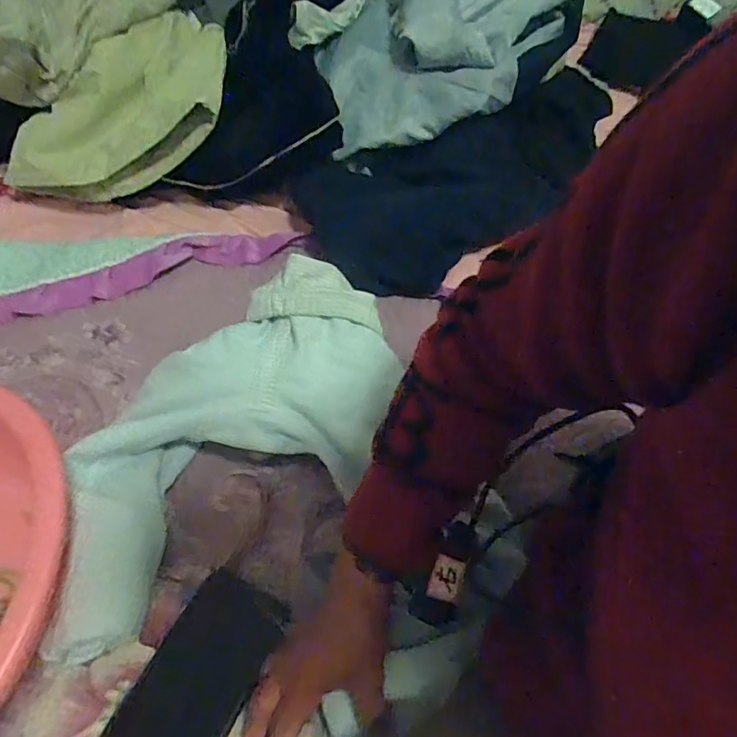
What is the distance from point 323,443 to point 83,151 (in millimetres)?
510

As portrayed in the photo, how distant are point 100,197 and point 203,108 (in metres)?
0.217

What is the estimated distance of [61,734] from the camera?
42.9cm

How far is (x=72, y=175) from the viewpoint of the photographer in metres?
0.708

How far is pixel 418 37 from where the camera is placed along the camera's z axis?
69.4 centimetres

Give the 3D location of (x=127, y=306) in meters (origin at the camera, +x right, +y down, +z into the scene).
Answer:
(-0.282, -0.076, 0.658)

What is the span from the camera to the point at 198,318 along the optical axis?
66.9 centimetres

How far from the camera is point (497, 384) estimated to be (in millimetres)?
330

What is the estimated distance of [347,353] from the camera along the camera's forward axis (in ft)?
1.676

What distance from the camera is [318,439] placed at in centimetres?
48.0

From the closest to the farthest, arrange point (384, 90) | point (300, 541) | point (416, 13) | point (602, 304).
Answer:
point (602, 304) < point (300, 541) < point (416, 13) < point (384, 90)

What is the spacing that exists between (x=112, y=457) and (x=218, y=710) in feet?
0.721

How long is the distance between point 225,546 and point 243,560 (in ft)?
0.072

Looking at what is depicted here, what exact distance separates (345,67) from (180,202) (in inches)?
12.08

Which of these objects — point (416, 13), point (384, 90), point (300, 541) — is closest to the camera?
point (300, 541)

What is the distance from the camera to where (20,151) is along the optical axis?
28.27 inches

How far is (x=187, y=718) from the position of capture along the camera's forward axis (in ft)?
1.434

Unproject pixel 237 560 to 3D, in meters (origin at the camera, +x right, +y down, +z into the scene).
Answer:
(-0.112, 0.166, 0.496)

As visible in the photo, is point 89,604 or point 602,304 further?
point 89,604

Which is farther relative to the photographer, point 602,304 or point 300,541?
point 300,541

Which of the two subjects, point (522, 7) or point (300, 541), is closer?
point (300, 541)

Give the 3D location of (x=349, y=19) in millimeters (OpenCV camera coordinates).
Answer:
(-30, -554, 814)

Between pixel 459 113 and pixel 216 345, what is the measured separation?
476 millimetres
